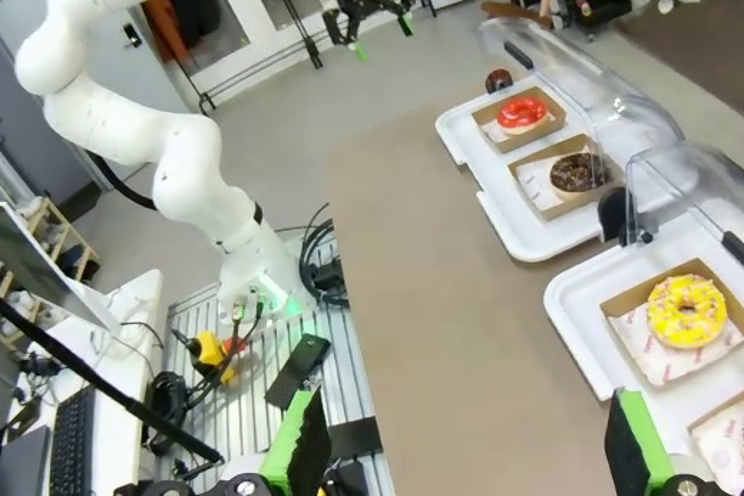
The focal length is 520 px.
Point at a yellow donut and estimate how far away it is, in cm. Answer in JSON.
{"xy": [687, 308], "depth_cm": 54.7}
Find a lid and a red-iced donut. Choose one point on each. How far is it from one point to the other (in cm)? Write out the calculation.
Lid: at (716, 210), depth ~ 45.6 cm
Red-iced donut: at (523, 109), depth ~ 90.6 cm
Difference across the image ~ 24.9 cm
Depth difference = 90.6 - 45.6 = 45.0 cm
Distance = sqrt(difference across the image**2 + depth difference**2) = sqrt(24.9**2 + 45.0**2) = 51.4 cm
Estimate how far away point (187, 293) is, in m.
2.437
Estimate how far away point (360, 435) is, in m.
0.766
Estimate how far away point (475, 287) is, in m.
0.715
